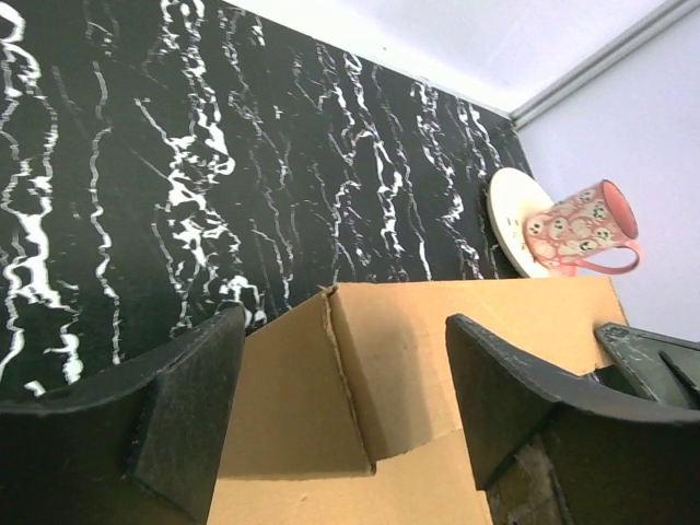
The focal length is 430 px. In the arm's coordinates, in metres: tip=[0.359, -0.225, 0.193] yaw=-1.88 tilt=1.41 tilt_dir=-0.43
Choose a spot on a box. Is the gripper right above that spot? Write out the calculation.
Box: at (346, 399)
Where the gripper would land: (333, 328)
Error right in the picture ≈ 0.010 m
Error up in the picture ≈ -0.023 m
Picture right, in the arm's axes = (cos(yaw), sin(yaw)) = (cos(-1.88), sin(-1.88)) = (-0.304, -0.953)
Picture up, in the arm's axes = (-sin(yaw), cos(yaw)) = (0.953, -0.304)
Move = error right * picture right + error up * picture up = 0.010 * (-0.304, -0.953) + (-0.023) * (0.953, -0.304) = (-0.025, -0.003) m
Target = tip + move = (0.359, -0.225) + (-0.025, -0.003) = (0.334, -0.228) m
Distance to move = sqrt((-0.025)^2 + (-0.003)^2) = 0.025 m
Lined up (within 0.02 m)? 0.025 >= 0.02, so no
